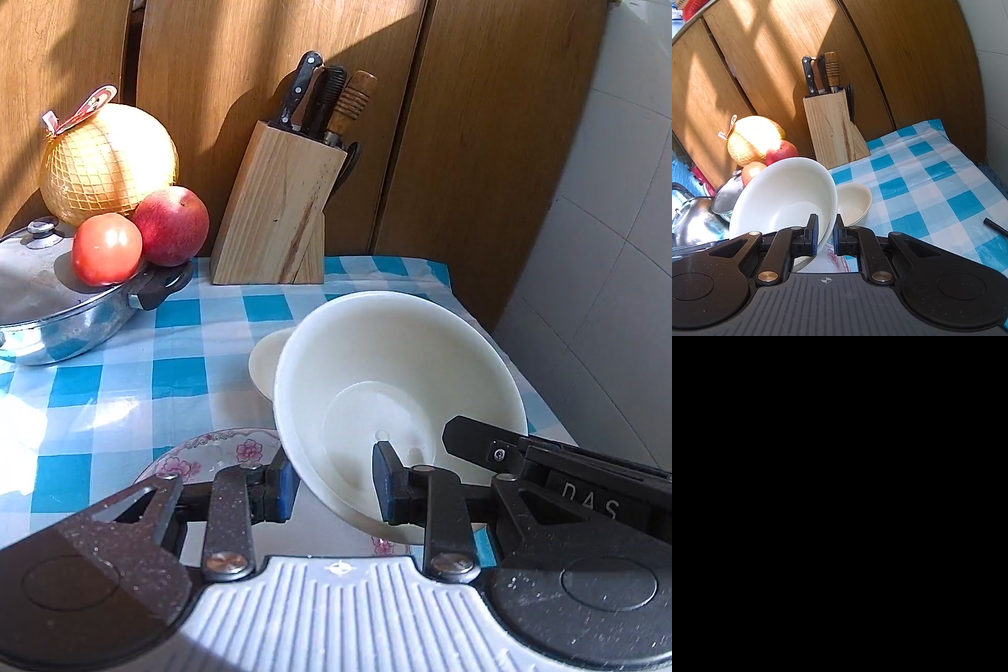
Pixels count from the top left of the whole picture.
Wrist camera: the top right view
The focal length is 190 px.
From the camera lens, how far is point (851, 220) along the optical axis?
0.358 meters

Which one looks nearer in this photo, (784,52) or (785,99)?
(784,52)

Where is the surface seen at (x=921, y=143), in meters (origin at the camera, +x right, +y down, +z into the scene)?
(0.222, -0.067, 0.487)

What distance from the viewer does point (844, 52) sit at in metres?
0.463

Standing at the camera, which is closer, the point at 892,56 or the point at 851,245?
the point at 851,245

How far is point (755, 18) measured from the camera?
38.0 centimetres

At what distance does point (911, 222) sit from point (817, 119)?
336mm

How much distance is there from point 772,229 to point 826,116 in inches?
14.49

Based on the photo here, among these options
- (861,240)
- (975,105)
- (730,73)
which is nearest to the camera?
(861,240)

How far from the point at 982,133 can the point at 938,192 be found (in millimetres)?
485

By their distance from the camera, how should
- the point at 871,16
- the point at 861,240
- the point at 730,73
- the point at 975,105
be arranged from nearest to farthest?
1. the point at 861,240
2. the point at 871,16
3. the point at 730,73
4. the point at 975,105

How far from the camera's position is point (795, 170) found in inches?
6.63

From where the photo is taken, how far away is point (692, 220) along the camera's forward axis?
0.421 metres

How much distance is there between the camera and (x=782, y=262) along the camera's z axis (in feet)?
0.205

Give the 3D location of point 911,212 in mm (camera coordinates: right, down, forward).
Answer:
(128, 77, 320)

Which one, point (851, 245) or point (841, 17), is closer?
point (851, 245)

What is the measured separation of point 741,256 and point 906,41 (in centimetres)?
58.9

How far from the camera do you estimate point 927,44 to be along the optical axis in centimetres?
43.5

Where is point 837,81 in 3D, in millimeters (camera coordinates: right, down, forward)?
(-4, -211, 436)

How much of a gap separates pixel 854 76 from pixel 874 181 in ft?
0.970

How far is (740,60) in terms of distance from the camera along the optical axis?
0.443 meters

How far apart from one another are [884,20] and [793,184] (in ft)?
1.662

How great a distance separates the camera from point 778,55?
1.482 feet
